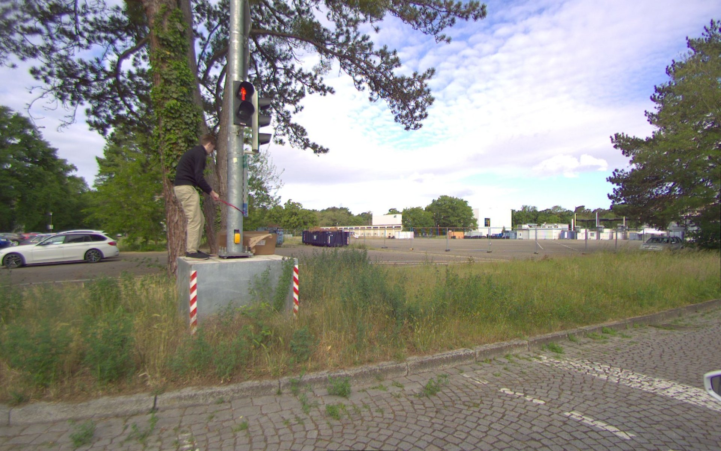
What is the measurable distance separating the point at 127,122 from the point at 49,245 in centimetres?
836

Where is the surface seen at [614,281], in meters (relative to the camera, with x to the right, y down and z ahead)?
(5.77, 1.18, 8.50)

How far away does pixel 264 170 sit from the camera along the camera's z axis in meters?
32.3

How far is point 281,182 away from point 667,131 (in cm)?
2842

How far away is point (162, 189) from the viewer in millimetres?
7572

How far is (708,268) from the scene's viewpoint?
10.7 meters

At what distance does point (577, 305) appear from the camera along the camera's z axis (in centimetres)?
700

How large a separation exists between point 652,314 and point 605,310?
4.19ft

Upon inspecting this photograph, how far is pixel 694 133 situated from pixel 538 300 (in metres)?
27.6

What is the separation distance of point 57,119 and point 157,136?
6491mm

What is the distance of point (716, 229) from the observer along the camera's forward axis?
24.9 m

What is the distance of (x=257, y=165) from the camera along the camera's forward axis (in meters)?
32.3

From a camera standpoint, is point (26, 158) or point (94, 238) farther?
point (26, 158)

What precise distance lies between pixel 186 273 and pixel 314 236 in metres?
35.0

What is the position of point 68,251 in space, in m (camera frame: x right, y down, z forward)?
(-13.63, 1.05, 17.10)

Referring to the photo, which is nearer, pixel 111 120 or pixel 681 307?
pixel 681 307

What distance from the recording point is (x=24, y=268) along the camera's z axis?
14.9m

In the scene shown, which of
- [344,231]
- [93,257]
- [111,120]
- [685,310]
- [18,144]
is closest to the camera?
[685,310]

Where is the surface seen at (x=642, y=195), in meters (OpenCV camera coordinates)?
(23.52, -2.60, 31.15)

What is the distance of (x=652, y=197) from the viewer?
31660mm

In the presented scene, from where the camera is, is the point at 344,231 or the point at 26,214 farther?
the point at 26,214

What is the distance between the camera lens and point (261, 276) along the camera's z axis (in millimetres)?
4854

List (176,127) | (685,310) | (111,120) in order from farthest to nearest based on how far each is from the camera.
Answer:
(111,120), (685,310), (176,127)
